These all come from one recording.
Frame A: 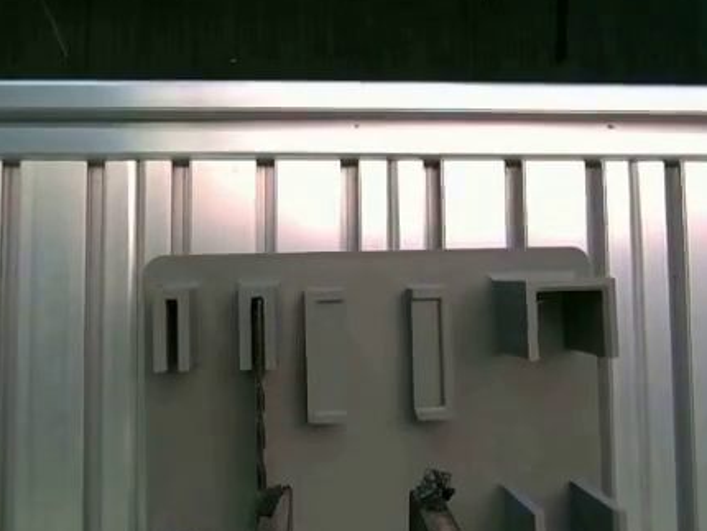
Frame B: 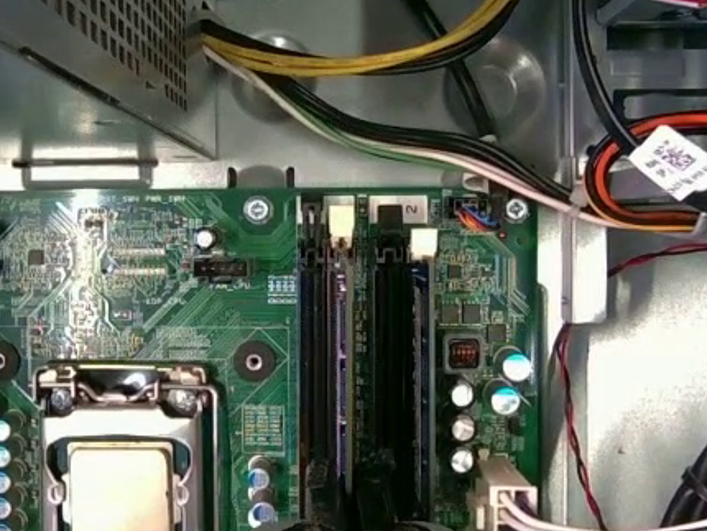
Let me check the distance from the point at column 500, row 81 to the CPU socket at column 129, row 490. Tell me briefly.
Estimated: 159 mm.
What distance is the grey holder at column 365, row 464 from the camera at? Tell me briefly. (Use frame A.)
Approximately 300 mm.
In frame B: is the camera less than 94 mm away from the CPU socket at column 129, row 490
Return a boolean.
false
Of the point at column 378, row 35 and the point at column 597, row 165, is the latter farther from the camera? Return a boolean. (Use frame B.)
false
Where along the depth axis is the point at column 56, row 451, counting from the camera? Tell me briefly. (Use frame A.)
The camera is 290 mm from the point at column 56, row 451.
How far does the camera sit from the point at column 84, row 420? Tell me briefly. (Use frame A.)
292 mm, roughly.
